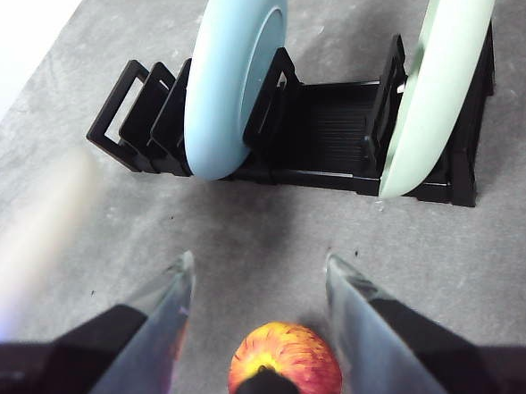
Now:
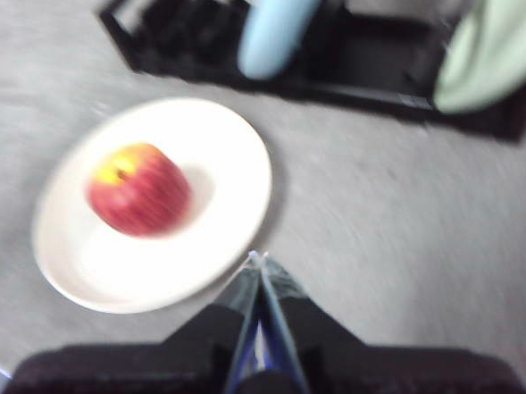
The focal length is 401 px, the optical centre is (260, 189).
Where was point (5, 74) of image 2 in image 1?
[38, 188]
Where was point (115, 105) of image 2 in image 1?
[122, 208]
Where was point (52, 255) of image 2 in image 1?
hidden
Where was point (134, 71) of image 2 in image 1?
[134, 171]
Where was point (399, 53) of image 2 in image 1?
[355, 119]
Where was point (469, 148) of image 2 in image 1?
[425, 215]
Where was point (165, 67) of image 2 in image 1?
[157, 166]
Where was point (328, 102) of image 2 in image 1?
[294, 182]
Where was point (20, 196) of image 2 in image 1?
[57, 305]
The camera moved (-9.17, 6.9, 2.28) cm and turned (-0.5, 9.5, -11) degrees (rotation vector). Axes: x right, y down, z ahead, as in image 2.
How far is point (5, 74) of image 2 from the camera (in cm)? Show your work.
In image 1: (38, 188)
Lens distortion: small
Without the rotation = (38, 188) rotated by (0.5, -9.5, 11) degrees = (-53, 130)
Disparity in x = -53 - 5 = -58 px
Pixels from centre = -53 - 260 = -313 px
Depth = (focal length * move right - pixels from centre * move ahead) / disparity = (401 * (-9.17) - (-313) * 2.28) / (-58) = (-3677.17 - (-713.64)) / (-58) = -2963.53 / (-58) = 51.1 cm
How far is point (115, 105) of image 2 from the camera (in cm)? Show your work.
In image 1: (122, 208)
Lens distortion: small
Without the rotation = (122, 208) rotated by (0.5, -9.5, 11) degrees = (42, 170)
Disparity in x = 42 - 115 = -73 px
Pixels from centre = 42 - 260 = -218 px
Depth = (focal length * move right - pixels from centre * move ahead) / disparity = (401 * (-9.17) - (-218) * 2.28) / (-73) = (-3677.17 - (-497.04)) / (-73) = -3180.13 / (-73) = 43.6 cm
